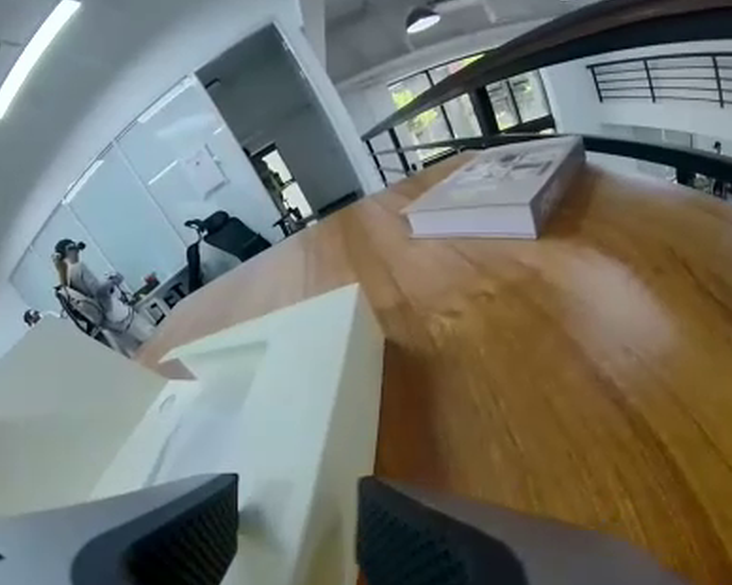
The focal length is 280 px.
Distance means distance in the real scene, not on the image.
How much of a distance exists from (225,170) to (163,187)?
2.355 ft

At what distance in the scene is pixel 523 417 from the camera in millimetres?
147

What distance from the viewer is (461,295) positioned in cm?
26.4

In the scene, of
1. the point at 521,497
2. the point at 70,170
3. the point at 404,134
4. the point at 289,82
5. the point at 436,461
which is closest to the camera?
the point at 521,497

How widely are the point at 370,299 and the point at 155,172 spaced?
10.571 ft

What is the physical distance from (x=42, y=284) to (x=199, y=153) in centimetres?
311.6

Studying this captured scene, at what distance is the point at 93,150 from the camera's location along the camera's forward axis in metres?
2.09

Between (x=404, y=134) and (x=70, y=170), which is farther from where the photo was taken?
(x=404, y=134)

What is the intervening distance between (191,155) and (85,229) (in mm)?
1673

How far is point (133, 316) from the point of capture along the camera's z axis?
1838mm

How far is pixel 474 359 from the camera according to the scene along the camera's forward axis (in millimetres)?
196

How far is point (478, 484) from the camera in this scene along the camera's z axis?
12.5cm

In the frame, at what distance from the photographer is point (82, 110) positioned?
1877 millimetres

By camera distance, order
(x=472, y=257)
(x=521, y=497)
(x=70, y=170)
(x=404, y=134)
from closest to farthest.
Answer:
(x=521, y=497) → (x=472, y=257) → (x=70, y=170) → (x=404, y=134)

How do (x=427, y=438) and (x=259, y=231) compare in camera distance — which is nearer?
(x=427, y=438)

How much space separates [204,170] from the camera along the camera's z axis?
8.157 feet

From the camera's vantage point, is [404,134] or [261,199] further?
[404,134]

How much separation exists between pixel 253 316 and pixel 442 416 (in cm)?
33.7

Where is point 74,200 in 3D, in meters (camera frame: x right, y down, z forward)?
(-3.272, -1.254, 2.217)

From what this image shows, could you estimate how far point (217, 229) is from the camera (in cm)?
249.5

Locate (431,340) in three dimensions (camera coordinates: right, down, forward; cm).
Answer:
(5.3, 3.7, 22.9)

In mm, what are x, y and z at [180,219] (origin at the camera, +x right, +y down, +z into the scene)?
(-1936, -851, 2623)

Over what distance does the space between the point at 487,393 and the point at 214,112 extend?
314.4 cm
